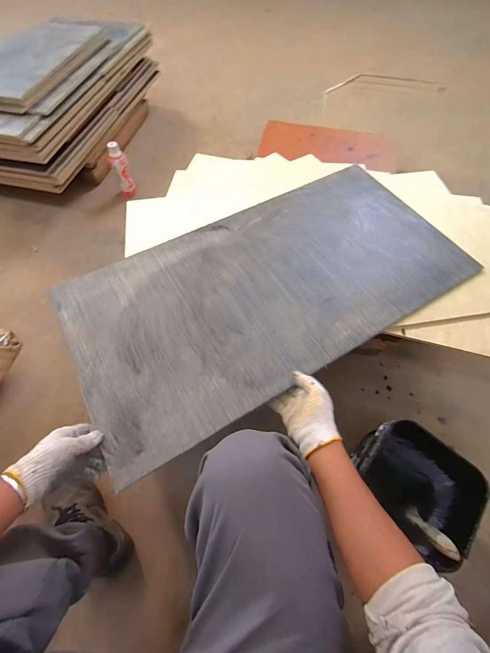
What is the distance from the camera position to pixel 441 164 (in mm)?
1261

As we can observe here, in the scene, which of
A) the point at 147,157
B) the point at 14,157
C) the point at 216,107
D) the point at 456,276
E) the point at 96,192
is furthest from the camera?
the point at 216,107

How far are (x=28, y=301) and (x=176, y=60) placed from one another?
68.23 inches

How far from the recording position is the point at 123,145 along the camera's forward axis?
1.358 m

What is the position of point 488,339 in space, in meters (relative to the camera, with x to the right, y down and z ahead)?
(0.552, 0.028, 0.691)

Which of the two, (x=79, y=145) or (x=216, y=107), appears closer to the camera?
(x=79, y=145)

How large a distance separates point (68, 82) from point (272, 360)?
1.167 m

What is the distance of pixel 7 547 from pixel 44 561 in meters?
0.061

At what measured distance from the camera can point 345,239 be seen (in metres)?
0.797

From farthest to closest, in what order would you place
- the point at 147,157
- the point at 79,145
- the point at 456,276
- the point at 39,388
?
the point at 147,157 → the point at 79,145 → the point at 39,388 → the point at 456,276

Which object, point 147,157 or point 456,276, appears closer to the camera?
point 456,276

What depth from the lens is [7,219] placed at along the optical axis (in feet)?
3.814

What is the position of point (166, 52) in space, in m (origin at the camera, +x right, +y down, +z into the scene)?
(-0.476, -1.668, 1.835)

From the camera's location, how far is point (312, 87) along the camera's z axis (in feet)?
5.542

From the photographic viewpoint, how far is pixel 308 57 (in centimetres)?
205.1

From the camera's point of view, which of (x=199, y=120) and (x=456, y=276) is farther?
(x=199, y=120)

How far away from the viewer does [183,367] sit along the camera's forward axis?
0.623 m

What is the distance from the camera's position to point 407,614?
350mm

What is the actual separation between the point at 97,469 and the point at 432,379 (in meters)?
0.848

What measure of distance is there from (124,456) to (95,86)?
1280mm

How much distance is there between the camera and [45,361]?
0.886 meters

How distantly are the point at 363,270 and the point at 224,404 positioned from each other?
45.3cm

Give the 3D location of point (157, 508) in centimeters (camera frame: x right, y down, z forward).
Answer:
(-20.1, 42.3, 73.3)
